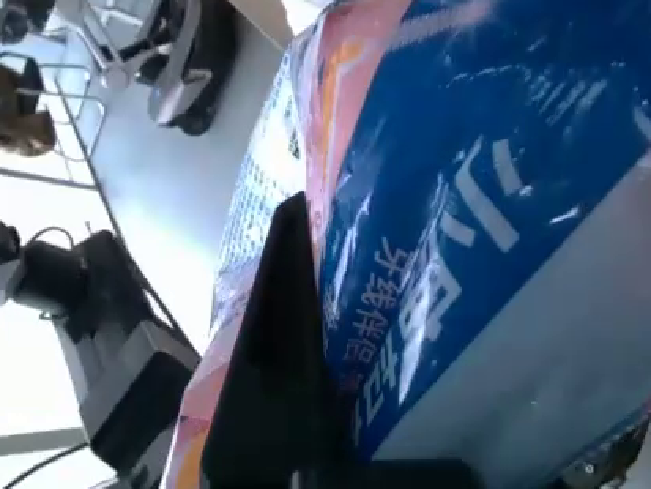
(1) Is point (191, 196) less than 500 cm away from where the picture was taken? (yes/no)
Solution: yes
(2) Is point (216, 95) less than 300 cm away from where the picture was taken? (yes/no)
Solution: yes
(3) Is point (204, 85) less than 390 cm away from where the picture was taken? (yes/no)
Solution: yes
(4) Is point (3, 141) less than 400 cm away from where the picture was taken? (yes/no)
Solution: yes
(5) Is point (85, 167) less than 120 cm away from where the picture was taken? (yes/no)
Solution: no
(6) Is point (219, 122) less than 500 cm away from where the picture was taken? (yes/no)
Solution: yes
